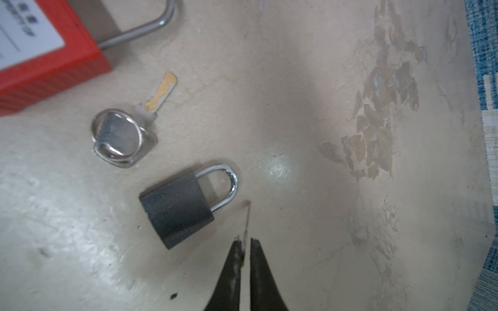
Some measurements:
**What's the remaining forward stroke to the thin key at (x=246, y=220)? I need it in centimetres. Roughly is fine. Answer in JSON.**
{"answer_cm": 3}

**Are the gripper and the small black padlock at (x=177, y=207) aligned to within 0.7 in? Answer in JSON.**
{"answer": false}

